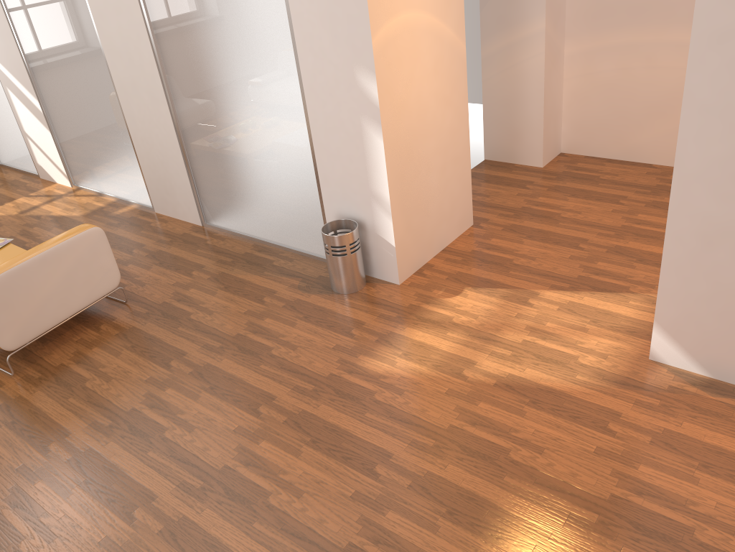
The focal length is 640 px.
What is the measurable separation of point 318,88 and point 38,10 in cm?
332

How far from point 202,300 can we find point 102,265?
70cm

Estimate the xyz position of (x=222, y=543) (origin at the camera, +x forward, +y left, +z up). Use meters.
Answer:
(2.74, 0.63, -1.15)

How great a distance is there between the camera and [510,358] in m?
3.56

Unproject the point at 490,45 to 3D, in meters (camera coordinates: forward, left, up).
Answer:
(5.56, -1.08, 2.01)

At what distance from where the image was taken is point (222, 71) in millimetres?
4496

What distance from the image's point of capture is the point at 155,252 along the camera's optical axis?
5274 millimetres

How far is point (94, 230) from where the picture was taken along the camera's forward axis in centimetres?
423

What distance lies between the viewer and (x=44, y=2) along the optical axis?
5.52 meters

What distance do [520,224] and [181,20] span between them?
9.50ft

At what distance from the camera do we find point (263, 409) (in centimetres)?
344

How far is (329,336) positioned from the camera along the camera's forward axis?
13.0ft

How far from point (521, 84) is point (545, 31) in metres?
0.49

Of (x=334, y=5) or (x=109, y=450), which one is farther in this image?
(x=334, y=5)

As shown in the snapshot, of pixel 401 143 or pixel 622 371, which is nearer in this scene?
pixel 622 371

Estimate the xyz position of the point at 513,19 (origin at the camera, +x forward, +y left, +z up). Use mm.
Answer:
(5322, -1221, 2146)

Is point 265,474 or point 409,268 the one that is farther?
point 409,268

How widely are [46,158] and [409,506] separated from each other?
6.04 metres

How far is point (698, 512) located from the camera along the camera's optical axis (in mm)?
2585

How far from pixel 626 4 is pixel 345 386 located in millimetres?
3883

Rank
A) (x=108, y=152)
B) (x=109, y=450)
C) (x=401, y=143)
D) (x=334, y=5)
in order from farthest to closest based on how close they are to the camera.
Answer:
(x=108, y=152), (x=401, y=143), (x=334, y=5), (x=109, y=450)

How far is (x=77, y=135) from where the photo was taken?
20.7 ft

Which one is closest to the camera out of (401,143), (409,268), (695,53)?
(695,53)
